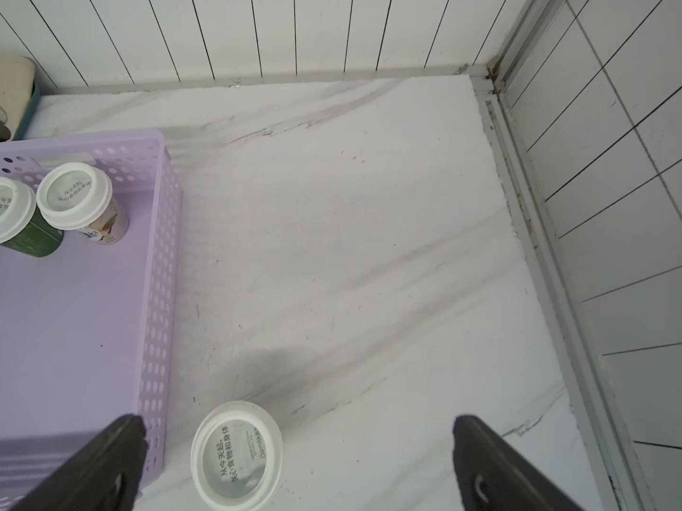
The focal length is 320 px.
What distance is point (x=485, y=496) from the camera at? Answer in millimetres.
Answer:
Somewhere near 87 millimetres.
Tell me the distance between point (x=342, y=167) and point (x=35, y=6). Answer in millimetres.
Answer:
About 464 millimetres, straight-line.
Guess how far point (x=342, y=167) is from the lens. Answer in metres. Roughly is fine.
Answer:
I'd say 0.43 metres.
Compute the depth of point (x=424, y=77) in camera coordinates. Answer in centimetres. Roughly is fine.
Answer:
It's 51 centimetres away.
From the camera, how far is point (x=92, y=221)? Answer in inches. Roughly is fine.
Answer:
12 inches or so.
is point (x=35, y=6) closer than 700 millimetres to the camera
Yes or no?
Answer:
Yes
